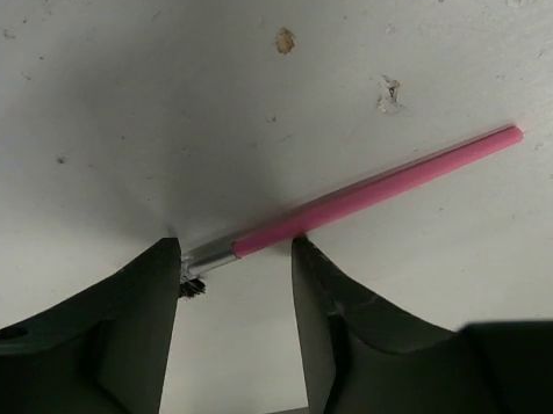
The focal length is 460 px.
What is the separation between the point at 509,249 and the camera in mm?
146

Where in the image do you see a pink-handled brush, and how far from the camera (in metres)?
(374, 190), 0.124 metres

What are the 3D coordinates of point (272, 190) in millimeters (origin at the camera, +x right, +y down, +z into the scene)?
(-1, -5, 128)

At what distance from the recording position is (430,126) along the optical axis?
4.27 inches

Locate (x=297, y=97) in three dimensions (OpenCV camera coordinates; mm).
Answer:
(5, -25, 103)

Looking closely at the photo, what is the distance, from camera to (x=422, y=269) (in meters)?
0.157

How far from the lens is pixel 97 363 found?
75 millimetres

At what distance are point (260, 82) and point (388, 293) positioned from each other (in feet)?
0.338

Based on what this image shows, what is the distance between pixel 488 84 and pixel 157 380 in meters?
0.109

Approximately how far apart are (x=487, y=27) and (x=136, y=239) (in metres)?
0.115

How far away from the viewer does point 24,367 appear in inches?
2.02

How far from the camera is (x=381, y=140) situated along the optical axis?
0.112m

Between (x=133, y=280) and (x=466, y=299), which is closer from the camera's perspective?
(x=133, y=280)

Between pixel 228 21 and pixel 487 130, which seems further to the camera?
pixel 487 130

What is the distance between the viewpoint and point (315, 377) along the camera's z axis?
10.4 centimetres

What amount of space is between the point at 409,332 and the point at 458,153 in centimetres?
5.7

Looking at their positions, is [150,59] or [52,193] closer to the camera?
[150,59]

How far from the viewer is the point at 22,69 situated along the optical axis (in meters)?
0.098
